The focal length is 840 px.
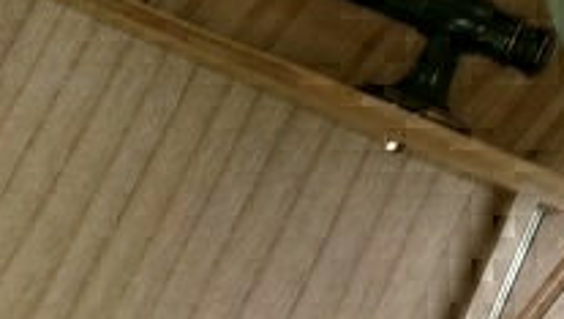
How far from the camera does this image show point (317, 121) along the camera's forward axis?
422 millimetres

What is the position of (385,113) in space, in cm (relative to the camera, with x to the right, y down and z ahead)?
(4.1, -1.9, 33.6)

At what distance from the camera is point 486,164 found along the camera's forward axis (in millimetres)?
320

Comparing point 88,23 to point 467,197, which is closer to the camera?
point 467,197

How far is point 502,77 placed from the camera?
16.34 inches

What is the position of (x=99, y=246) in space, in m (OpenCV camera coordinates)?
(-0.091, 0.044, 0.443)

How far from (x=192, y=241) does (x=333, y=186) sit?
7.6 centimetres

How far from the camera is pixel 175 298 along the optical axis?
432mm

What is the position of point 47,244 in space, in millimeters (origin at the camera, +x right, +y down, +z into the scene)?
(-118, 42, 449)

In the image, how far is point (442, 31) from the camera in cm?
35.3

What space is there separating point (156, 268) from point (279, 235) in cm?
6.4

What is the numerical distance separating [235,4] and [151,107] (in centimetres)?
6.9

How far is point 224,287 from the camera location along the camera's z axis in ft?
1.40

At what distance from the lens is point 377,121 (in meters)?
0.34

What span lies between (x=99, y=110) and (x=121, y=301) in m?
0.10

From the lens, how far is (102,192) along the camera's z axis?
1.459 feet

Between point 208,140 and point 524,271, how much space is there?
171 mm

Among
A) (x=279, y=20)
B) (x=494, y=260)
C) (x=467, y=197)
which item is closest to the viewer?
(x=494, y=260)

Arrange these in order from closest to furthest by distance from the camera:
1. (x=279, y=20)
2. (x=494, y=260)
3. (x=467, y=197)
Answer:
(x=494, y=260), (x=467, y=197), (x=279, y=20)

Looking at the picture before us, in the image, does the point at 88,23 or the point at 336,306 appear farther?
the point at 88,23

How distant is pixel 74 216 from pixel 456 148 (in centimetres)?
21.4

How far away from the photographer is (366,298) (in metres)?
0.41
